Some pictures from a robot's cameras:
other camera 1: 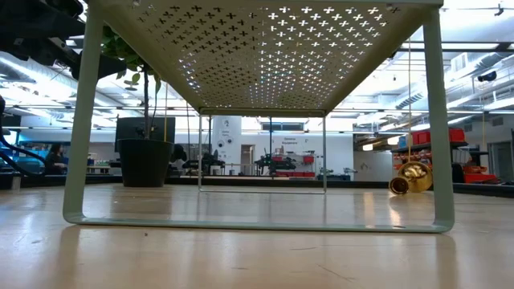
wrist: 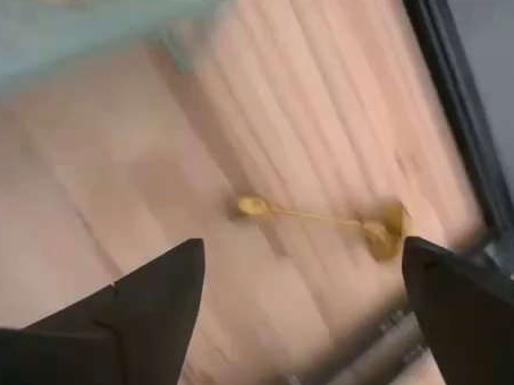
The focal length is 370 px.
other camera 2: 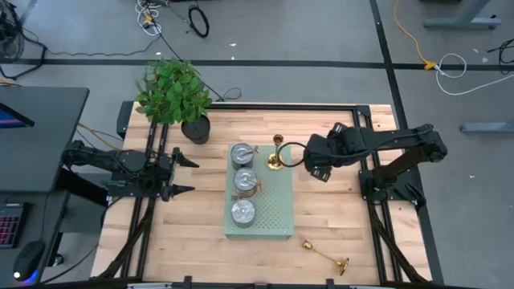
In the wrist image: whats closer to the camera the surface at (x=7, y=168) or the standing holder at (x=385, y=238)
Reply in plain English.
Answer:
The surface at (x=7, y=168) is closer to the camera.
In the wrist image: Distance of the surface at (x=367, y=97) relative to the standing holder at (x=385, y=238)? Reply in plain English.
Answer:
Close to 152 mm.
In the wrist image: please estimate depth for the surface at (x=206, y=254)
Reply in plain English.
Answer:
Close to 330 mm.
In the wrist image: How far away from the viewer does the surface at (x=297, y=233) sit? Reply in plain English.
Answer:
It's roughly 359 mm from the lens.
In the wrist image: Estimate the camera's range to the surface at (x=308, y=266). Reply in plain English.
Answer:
364 mm, roughly.
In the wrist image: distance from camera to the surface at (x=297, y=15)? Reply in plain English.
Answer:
347 mm from the camera.
